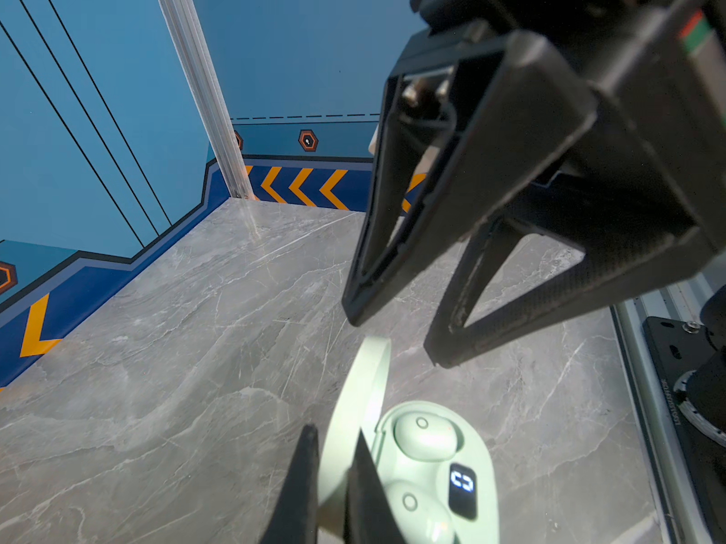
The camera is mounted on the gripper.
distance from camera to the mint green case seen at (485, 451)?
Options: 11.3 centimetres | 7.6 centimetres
11.3 centimetres
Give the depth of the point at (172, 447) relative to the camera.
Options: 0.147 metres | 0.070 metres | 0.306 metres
0.306 metres
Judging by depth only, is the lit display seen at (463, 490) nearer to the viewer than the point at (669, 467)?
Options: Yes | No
Yes
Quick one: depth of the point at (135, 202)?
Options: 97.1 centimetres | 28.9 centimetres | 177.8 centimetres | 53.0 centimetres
53.0 centimetres
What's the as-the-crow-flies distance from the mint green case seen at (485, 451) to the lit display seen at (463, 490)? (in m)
0.018 metres.
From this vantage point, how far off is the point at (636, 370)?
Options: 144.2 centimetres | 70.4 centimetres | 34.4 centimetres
34.4 centimetres
